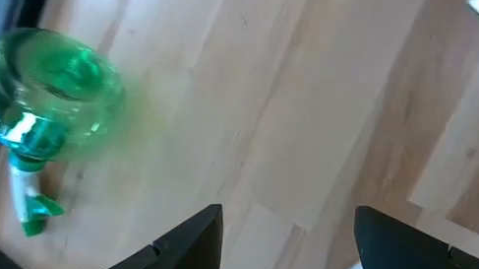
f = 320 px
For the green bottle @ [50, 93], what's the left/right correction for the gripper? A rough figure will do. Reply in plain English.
For the green bottle: 146 mm left.
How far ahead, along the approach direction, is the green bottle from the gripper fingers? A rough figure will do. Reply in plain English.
Roughly 113 mm.
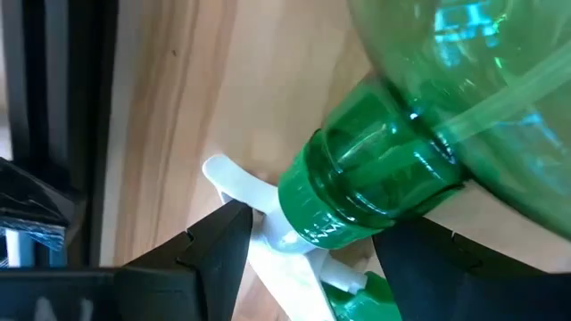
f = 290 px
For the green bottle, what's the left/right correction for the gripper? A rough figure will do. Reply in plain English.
For the green bottle: 19 mm right.
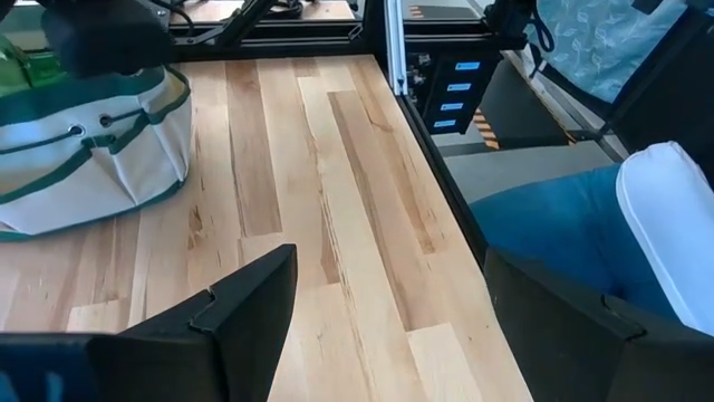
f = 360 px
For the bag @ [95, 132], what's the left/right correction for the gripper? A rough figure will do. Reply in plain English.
For the bag @ [95, 132]: 217 mm left.
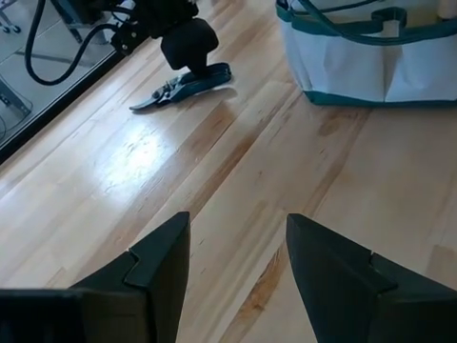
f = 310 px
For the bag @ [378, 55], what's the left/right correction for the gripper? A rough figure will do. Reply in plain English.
For the bag: 128 mm right.
